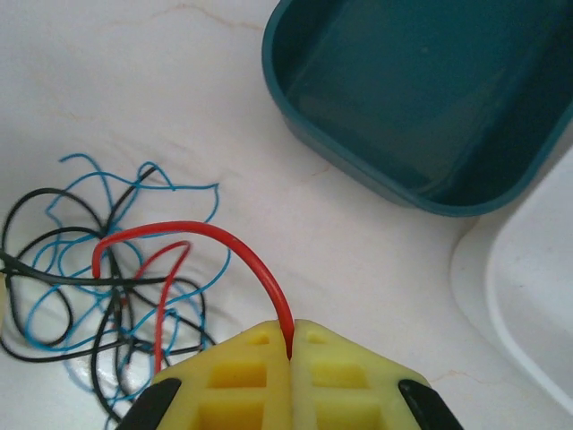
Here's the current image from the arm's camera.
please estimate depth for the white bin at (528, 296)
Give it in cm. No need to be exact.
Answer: 24
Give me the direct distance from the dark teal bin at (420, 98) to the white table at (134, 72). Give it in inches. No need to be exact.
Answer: 8
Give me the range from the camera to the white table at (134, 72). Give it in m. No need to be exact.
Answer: 0.25
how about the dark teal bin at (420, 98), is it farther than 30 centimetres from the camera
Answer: no
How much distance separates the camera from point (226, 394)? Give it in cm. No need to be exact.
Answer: 6
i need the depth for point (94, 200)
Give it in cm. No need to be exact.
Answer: 24
